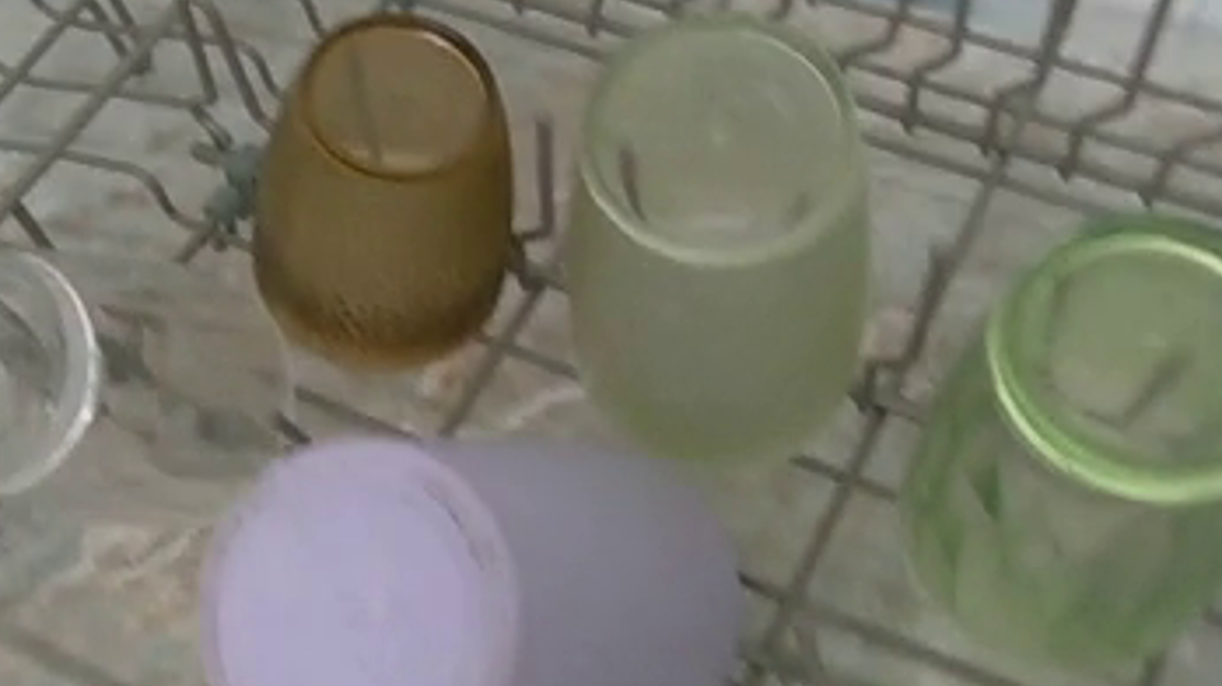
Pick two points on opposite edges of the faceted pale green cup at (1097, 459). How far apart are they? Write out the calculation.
Physical size ≈ 10.9 cm
Edge pixels: (1002, 650), (1213, 228)
Size in pixels = √((1213 - 1002)² + (650 - 228)²) = 472 px
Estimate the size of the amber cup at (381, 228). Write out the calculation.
Physical size ≈ 9.2 cm
Edge pixels: (381, 15), (381, 365)
Size in pixels = 365 - 15 = 350 px
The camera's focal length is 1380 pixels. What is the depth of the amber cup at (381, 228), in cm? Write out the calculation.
Distance from the camera = focal length · physical size / size in pixels = 1380 · 9.2 / 350 = 36.3 cm
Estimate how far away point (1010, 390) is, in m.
0.28
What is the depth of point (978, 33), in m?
0.49
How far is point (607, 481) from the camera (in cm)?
27.3
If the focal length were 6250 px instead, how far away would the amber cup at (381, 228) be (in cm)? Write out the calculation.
Distance from the camera = focal length · physical size / size in pixels = 6250 · 9.2 / 350 = 164.3 cm
